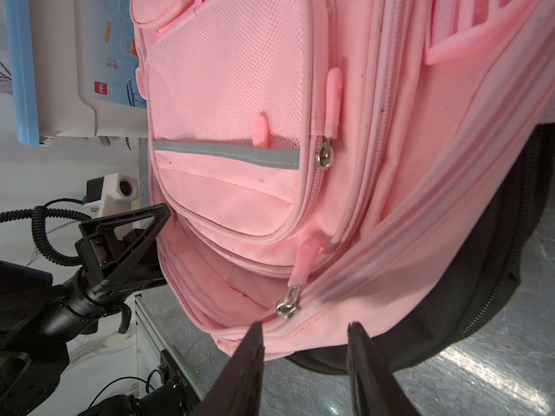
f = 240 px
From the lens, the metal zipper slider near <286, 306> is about 11.5 cm away.
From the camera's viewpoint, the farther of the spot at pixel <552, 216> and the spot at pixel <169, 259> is the spot at pixel <169, 259>.
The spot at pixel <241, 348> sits 8.1 cm from the camera.
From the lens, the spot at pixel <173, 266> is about 25.5 cm away.
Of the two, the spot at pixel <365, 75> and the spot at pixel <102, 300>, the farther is the spot at pixel <102, 300>.
